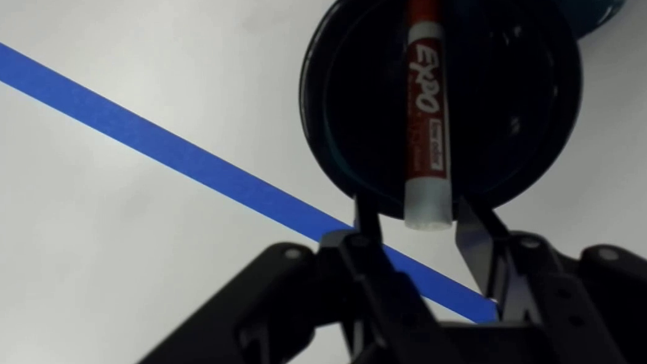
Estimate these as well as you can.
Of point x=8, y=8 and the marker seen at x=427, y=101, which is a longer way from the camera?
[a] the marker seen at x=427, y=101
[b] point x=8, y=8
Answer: b
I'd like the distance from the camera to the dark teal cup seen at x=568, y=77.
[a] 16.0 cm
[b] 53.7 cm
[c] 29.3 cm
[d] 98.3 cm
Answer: a
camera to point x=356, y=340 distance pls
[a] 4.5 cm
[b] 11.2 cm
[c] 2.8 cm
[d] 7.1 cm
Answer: b
